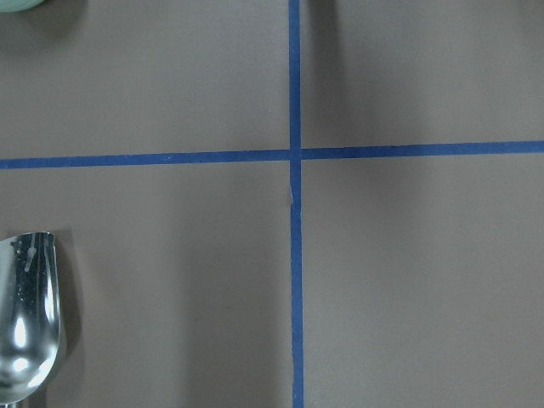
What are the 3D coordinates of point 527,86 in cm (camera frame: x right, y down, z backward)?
(21.9, -10.0, -33.7)

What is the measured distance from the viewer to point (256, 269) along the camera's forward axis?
0.358 m

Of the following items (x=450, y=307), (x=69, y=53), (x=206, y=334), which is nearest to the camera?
(x=450, y=307)

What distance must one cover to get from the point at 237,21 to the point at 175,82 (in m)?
0.081

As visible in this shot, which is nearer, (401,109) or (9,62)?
(401,109)

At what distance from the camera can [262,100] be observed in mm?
363

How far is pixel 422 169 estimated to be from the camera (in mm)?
345

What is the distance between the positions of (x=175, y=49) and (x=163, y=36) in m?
0.018

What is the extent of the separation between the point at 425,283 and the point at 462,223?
2.39 inches

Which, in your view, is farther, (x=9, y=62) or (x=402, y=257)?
(x=9, y=62)

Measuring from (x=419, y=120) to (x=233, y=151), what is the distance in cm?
16.9

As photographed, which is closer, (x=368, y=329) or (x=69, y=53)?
(x=368, y=329)

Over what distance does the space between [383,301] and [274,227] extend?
0.116 meters

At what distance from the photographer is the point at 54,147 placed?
1.265ft

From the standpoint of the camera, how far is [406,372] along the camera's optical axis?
34.0 cm

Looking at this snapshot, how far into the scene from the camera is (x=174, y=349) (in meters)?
0.365

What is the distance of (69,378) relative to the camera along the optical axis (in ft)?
1.238

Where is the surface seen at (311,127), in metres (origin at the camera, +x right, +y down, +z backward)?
(0.035, -0.068, -0.357)

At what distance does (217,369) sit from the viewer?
14.15 inches

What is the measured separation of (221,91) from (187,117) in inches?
1.59

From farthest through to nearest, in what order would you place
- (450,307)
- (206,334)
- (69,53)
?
(69,53) → (206,334) → (450,307)

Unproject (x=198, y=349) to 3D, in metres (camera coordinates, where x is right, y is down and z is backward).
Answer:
(-0.069, 0.136, -0.362)

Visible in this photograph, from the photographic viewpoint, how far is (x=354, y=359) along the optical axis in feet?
1.134
